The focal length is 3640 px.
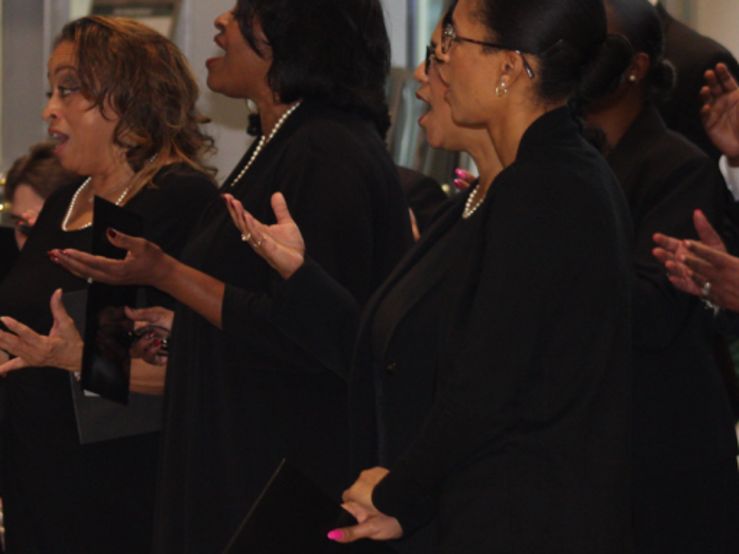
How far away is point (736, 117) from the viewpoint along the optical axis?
270 inches

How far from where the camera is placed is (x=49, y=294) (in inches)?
250

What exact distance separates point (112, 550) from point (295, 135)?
90 cm

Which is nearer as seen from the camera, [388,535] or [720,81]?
[388,535]

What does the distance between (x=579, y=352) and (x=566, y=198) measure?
0.21 metres

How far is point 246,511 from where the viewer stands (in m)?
5.61

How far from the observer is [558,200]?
472cm

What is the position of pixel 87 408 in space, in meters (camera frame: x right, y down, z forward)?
(-0.48, 0.22, 6.17)

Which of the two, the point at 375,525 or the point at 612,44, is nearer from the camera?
the point at 375,525

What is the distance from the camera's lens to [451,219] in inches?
204

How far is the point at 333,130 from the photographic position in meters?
5.76

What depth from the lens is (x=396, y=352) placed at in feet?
16.5

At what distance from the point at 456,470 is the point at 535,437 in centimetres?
13

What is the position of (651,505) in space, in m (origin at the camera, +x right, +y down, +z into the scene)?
(0.47, 0.38, 6.06)

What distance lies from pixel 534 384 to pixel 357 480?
50 cm

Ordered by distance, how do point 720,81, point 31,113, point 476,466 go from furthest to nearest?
point 31,113, point 720,81, point 476,466

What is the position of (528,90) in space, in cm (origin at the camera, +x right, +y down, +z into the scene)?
(22, -25, 495)

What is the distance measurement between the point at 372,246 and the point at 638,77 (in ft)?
2.86

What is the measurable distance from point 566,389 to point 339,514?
57 cm

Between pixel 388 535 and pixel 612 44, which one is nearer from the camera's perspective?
pixel 388 535

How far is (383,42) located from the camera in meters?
6.12

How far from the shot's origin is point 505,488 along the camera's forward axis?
4648mm

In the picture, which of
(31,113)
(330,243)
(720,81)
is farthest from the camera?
(31,113)
